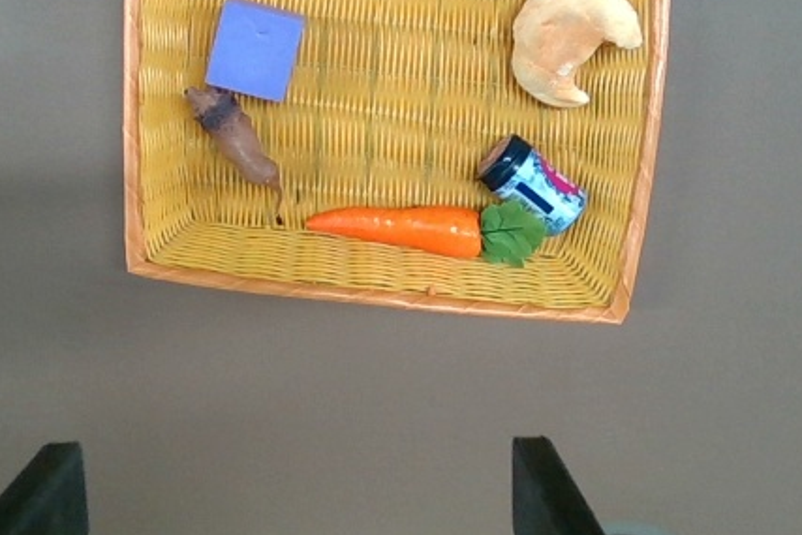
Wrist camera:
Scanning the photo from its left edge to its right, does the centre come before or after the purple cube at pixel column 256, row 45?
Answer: after
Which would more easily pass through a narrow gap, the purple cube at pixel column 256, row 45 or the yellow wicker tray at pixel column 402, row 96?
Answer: the purple cube
